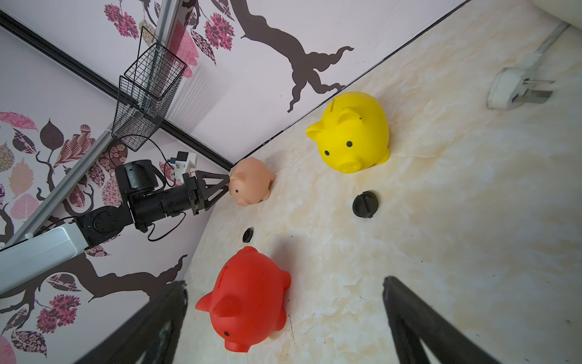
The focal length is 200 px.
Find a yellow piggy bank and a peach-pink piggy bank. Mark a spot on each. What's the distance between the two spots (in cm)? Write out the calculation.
Yellow piggy bank: pixel (350, 134), depth ≈ 26.6 cm
Peach-pink piggy bank: pixel (251, 176), depth ≈ 51.0 cm
Gap in the image plane ≈ 17.5 cm
Depth gap = 51.0 - 26.6 = 24.4 cm
Total distance = √(gap in the image plane² + depth gap²) = √(17.5² + 24.4²) = 30.0 cm
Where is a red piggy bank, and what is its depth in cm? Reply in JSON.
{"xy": [243, 304], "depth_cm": 26.1}
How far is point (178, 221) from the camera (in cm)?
81.2
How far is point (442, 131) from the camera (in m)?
0.263
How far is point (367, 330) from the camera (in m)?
0.217
